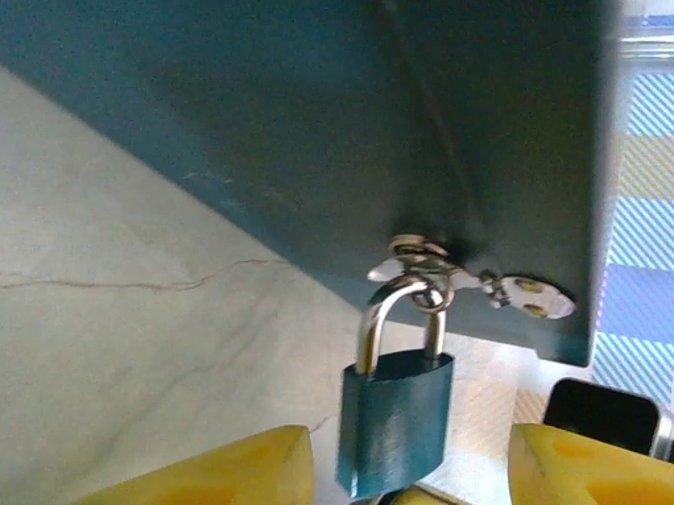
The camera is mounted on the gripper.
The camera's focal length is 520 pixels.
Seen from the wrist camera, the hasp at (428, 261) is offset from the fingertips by 0.4 centimeters right.
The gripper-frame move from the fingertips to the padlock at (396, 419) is 0.2 centimeters left, 0.1 centimeters up and 0.7 centimeters forward.
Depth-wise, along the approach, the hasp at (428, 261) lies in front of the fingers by 2.0 centimeters.
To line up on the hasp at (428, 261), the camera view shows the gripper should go up.
